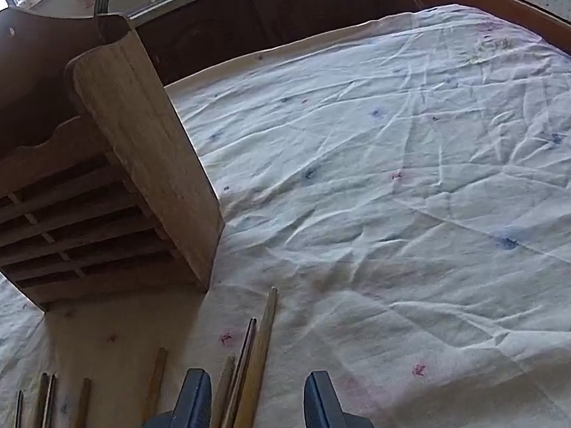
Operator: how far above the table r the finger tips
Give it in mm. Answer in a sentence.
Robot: The tips are 41mm up.
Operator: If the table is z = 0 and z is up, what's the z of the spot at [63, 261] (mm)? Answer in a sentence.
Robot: It's 40mm up.
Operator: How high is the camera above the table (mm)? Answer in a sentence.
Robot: The camera is at 155mm.
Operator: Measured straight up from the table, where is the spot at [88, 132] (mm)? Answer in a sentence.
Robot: Its height is 107mm.
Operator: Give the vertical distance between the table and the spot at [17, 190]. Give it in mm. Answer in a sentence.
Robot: Its height is 94mm.
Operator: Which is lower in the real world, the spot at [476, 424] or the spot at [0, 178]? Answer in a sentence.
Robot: It's the spot at [476, 424].
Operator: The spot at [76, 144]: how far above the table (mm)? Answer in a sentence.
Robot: It's 104mm up.
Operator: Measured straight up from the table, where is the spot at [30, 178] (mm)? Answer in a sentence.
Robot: It's 98mm up.
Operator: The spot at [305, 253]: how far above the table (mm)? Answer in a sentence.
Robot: Its height is 0mm.
